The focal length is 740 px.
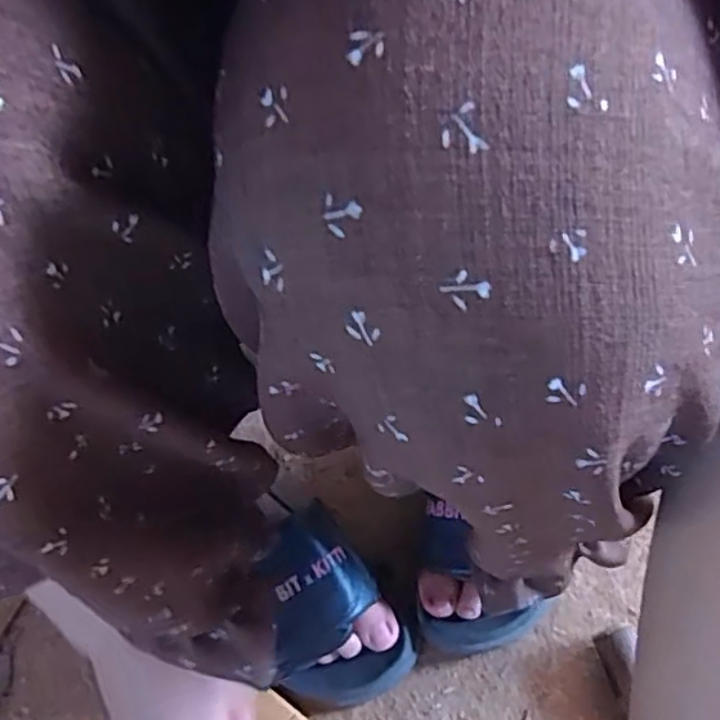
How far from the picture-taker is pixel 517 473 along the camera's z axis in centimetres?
13.6

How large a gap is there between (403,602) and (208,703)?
0.196 m

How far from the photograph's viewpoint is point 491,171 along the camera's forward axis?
0.365 feet

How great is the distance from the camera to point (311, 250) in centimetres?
12.2

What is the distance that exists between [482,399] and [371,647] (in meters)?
0.410

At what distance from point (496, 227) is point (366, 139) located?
2.3cm

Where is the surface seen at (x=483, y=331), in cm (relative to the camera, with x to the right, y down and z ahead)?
(2.0, -0.4, 11.8)

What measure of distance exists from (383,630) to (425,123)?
436 mm

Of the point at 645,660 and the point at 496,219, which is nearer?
the point at 496,219

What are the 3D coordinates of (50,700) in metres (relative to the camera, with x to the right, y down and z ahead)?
(-0.219, 0.246, 0.536)

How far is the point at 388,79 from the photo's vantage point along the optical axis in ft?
0.374

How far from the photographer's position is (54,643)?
0.557 m

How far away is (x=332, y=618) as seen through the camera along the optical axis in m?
0.469

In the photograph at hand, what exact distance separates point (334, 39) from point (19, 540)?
0.373 ft

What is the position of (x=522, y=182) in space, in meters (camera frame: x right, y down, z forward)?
(0.025, -0.026, 0.111)

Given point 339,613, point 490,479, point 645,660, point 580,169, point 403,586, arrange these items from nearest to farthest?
point 580,169
point 490,479
point 645,660
point 339,613
point 403,586

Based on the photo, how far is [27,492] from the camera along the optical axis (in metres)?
0.153

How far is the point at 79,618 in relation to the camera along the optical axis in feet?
1.243

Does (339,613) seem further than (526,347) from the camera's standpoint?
Yes

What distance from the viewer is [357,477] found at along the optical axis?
0.604 metres

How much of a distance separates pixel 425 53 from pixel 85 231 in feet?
0.236

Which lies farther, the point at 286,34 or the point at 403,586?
the point at 403,586

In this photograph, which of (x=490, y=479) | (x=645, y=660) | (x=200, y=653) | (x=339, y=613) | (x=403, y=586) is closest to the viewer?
(x=490, y=479)
